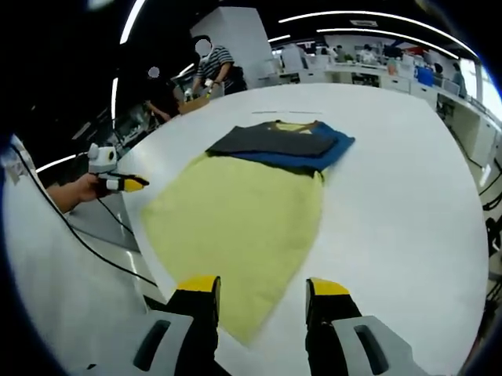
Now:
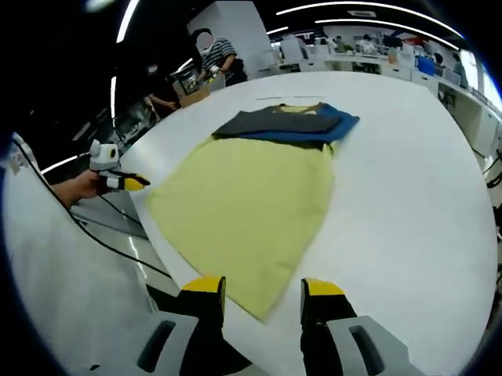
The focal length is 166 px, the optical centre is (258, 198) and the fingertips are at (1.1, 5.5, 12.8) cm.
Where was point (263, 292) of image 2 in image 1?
[248, 319]
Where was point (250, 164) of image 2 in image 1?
[241, 189]
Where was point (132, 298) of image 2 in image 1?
[130, 307]
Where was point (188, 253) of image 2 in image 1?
[179, 274]
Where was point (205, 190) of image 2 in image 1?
[197, 211]
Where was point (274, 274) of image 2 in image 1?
[258, 302]
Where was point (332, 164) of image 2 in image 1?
[322, 192]
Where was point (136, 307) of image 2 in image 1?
[133, 314]
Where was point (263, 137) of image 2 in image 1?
[256, 158]
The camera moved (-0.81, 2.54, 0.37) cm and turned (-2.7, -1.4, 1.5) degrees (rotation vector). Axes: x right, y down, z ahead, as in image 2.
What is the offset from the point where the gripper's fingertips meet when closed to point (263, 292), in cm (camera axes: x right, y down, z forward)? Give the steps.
In image 1: (248, 319)
Lens distortion: too large to triangulate
Depth by eye ≈ 13.5 cm
Right of the camera ≈ 0.5 cm
Down from the camera ≈ 8.6 cm
Offset = (right, down, depth) - fingertips = (0.5, 8.6, 13.5) - (1.1, 5.5, 12.8) = (-0.6, 3.1, 0.7) cm
Would the fingertips close on that exact spot? no
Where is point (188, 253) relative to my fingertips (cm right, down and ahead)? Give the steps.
In image 1: (179, 274)
Lens distortion: too large to triangulate
Depth by eye ≈ 19.5 cm
Right of the camera ≈ -9.1 cm
Down from the camera ≈ 7.1 cm
Offset = (right, down, depth) - fingertips = (-9.1, 7.1, 19.5) - (1.1, 5.5, 12.8) = (-10.2, 1.6, 6.7) cm
Would the fingertips close on that exact spot? no
